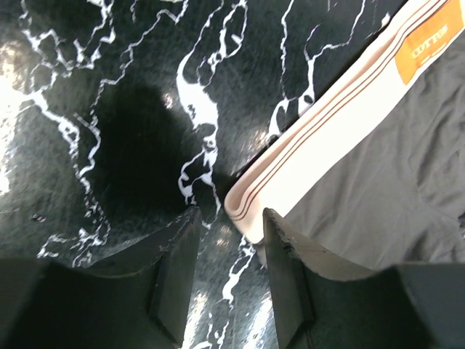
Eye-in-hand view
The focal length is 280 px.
Operator: How big is the gap between the gripper tips and the underwear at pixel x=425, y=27? Tell me briefly.
Robot: roughly 157 millimetres
